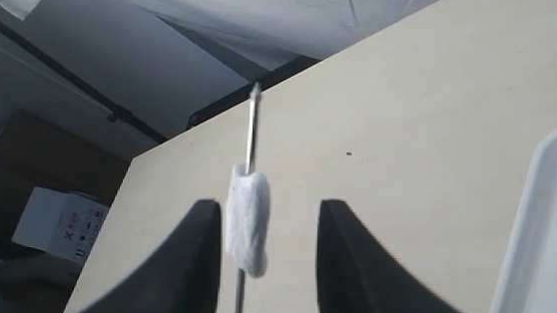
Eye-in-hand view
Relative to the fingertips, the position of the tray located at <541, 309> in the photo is lower.
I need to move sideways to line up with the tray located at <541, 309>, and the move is 0.173 m to the right.
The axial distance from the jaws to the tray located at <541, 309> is 0.147 m.
